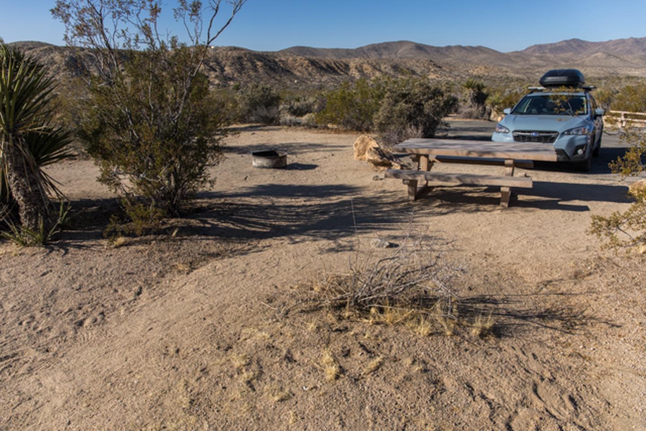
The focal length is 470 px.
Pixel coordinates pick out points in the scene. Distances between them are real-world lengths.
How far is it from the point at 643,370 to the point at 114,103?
6.15 m

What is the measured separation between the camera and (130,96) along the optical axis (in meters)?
5.96

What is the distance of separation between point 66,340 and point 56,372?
49 centimetres

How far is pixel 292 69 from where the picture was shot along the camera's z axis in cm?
6406

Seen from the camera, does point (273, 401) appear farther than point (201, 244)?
No

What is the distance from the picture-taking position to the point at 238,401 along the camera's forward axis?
294 centimetres

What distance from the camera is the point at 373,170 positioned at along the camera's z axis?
998 cm

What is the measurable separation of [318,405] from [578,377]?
70.8 inches

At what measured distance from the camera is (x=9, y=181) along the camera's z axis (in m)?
5.57

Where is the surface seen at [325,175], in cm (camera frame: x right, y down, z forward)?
(5, -85, 993)

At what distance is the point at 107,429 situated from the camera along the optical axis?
2.78 metres

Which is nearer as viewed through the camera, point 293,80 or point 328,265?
point 328,265

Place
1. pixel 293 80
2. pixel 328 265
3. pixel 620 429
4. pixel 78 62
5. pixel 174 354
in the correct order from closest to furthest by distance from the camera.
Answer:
pixel 620 429
pixel 174 354
pixel 328 265
pixel 78 62
pixel 293 80

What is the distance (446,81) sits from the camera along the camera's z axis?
4175 centimetres

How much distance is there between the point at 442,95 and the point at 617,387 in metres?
12.5

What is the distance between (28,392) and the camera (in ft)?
10.6

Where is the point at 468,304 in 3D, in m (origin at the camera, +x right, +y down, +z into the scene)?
(1.28, 0.78, 4.15)

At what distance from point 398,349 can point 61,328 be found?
113 inches

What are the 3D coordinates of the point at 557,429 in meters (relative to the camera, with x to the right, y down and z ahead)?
(1.36, 1.24, 2.73)

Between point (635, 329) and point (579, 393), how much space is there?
116 cm

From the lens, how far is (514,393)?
9.93 ft

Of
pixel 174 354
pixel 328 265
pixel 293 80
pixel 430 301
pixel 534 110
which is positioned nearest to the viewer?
pixel 174 354
